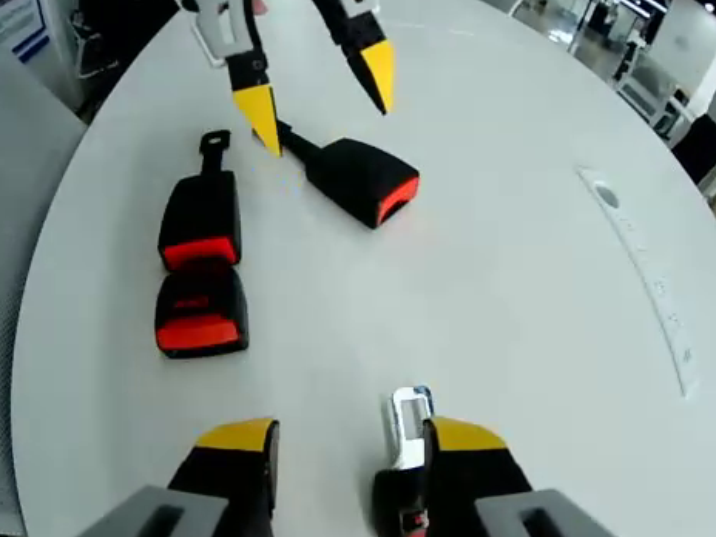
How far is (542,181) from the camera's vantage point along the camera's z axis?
296 mm

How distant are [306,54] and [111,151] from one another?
0.29 meters

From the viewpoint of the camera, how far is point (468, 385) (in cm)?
18.0

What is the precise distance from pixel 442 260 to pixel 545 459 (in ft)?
0.51

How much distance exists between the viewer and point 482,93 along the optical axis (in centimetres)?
38.5

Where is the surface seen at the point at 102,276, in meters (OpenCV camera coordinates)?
(-0.183, 0.005, 0.183)

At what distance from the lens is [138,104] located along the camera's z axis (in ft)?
0.98

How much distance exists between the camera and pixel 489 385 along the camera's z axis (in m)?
0.18

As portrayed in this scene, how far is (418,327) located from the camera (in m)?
0.20

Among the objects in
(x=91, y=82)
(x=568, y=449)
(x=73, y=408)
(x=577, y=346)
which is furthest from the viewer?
(x=91, y=82)

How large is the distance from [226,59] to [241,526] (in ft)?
0.65

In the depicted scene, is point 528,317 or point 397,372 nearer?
point 397,372

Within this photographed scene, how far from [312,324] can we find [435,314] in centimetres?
7.7

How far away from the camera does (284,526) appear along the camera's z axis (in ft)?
0.41

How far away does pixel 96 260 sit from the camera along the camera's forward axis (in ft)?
0.62

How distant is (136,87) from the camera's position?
0.32 metres

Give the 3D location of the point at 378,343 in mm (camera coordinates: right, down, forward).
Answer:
(12, 44, 187)

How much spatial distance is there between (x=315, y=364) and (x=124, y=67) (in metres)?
1.74

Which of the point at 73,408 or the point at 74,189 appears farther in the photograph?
the point at 74,189

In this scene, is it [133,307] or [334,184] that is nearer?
[133,307]

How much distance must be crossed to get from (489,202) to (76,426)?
35.3 cm

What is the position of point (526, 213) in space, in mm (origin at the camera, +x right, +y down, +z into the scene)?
(152, -50, 264)

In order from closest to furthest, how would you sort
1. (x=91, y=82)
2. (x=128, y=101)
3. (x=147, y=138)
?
(x=147, y=138)
(x=128, y=101)
(x=91, y=82)
